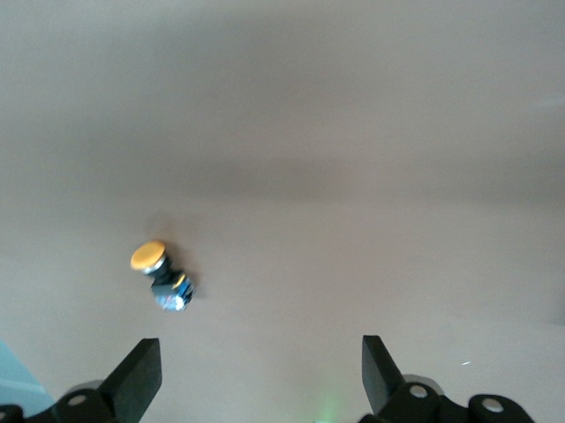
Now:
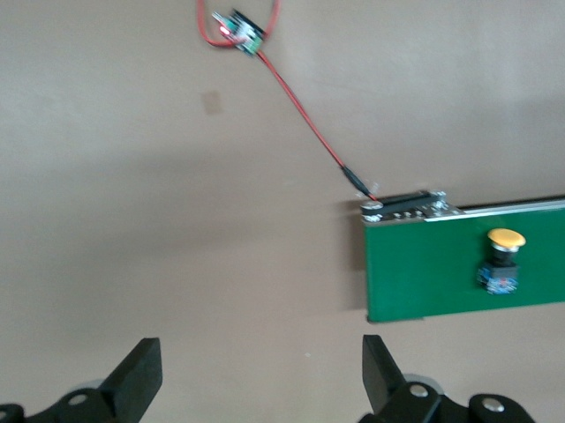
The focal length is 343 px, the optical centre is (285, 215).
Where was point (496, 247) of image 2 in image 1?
out of view
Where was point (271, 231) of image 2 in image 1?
[483, 188]
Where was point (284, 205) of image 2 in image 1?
[530, 145]
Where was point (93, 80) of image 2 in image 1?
out of view
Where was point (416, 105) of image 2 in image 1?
out of view
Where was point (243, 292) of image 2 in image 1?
[398, 272]
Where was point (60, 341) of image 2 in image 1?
[137, 285]
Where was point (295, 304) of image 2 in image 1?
[478, 301]
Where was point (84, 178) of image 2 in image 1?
[161, 59]
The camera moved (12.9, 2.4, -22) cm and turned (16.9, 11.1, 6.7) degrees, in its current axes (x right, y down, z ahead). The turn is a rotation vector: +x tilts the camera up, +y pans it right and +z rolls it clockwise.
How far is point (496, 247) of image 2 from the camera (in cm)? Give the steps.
Same point in image 1: out of view, so can't triangulate
Depth by eye: about 44.9 cm
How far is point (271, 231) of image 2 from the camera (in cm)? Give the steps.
Same point in image 1: (483, 188)
Lens distortion: small
With the camera's turn undone = (483, 188) rotated by (-16.9, -11.1, -6.7) degrees = (405, 271)
Disparity in x = 405 - 271 = 134 px
Pixels from centre = 405 - 285 = 120 px
Depth = (focal length * move right - pixels from centre * move ahead) / disparity = (343 * 12.9 - 120 * (-22)) / 134 = (4424.7 - (-2640)) / 134 = 7064.7 / 134 = 52.7 cm
